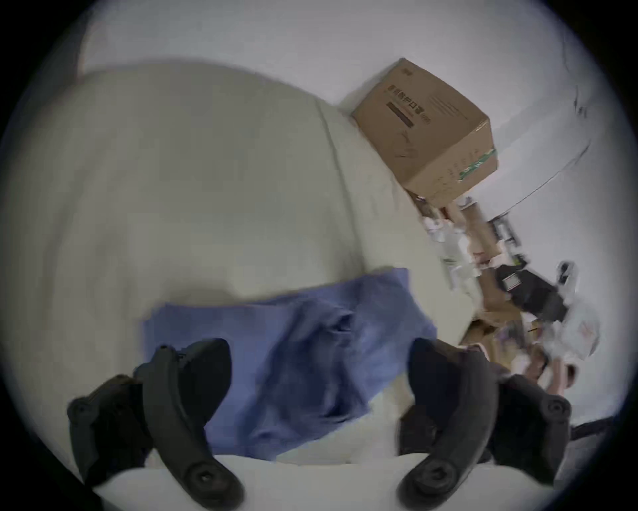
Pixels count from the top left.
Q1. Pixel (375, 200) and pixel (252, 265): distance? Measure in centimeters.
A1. Close to 39.0 cm.

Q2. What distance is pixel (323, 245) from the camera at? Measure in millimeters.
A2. I'd estimate 302 mm.

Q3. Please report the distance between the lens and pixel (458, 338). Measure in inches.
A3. The camera is 17.4 in from pixel (458, 338).

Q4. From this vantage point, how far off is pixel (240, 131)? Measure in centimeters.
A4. About 32.1 cm.

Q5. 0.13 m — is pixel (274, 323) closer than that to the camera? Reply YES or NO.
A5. NO

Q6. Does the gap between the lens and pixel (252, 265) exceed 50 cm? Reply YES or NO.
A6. NO

